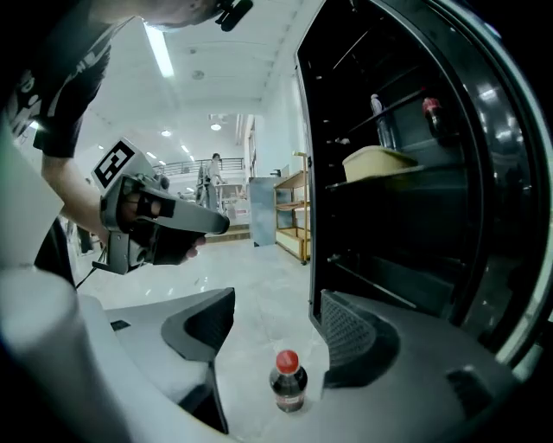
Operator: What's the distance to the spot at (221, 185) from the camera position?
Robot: Roughly 2.70 meters.
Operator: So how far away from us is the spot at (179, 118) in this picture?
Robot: Its depth is about 2.30 meters.
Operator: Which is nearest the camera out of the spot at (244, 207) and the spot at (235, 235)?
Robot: I'd say the spot at (235, 235).
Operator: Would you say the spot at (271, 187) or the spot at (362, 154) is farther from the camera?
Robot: That's the spot at (271, 187).
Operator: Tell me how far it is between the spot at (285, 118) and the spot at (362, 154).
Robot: approx 1.93 meters
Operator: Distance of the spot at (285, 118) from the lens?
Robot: Depth: 1.55 meters.
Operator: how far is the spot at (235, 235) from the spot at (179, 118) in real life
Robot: Roughly 3.46 meters.
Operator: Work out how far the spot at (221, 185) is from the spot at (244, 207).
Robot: It's about 0.90 meters.
